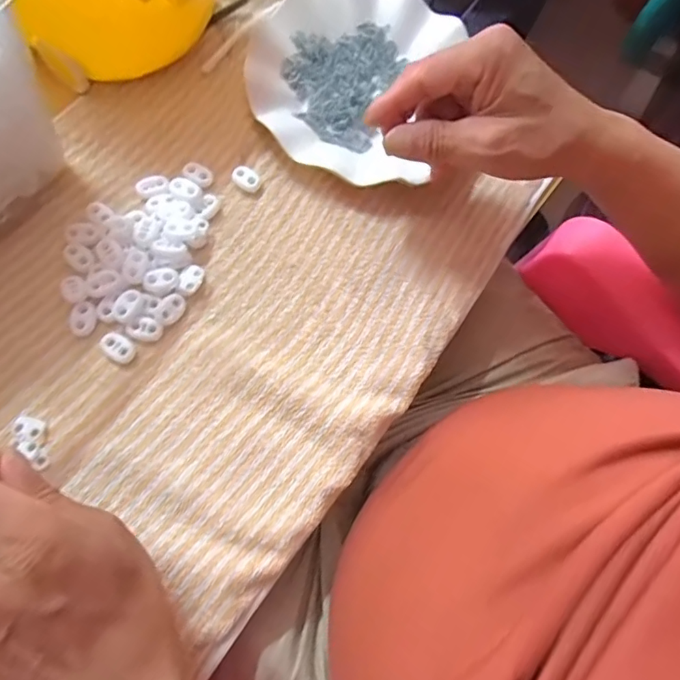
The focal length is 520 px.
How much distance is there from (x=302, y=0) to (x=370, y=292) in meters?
0.245

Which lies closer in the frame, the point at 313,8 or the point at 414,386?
the point at 414,386

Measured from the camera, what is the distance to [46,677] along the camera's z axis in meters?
0.208

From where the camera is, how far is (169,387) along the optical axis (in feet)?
1.066

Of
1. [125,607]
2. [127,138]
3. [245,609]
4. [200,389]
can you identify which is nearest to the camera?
[125,607]

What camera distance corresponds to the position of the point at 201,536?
299 millimetres

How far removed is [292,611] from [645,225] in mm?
336

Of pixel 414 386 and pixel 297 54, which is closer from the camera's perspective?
pixel 414 386

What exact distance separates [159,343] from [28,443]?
0.093 meters

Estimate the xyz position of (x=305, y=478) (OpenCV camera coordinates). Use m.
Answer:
(-0.021, 0.084, 0.315)

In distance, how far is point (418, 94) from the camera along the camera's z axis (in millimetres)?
298

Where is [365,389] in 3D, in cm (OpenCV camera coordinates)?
(1.7, 3.2, 33.6)

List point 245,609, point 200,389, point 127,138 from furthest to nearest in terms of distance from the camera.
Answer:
point 127,138
point 200,389
point 245,609

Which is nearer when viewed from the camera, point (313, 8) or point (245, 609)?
point (245, 609)

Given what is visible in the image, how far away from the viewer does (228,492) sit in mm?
309

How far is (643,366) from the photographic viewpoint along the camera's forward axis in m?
0.406

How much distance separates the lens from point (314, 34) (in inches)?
16.39

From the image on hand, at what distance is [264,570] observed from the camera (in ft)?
0.977

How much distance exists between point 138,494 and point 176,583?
0.055 metres

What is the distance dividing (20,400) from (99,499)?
0.264ft

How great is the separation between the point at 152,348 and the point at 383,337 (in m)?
0.151

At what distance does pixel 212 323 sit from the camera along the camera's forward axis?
0.341m

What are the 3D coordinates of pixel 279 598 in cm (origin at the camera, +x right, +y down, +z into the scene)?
(-3.9, 16.6, 33.1)
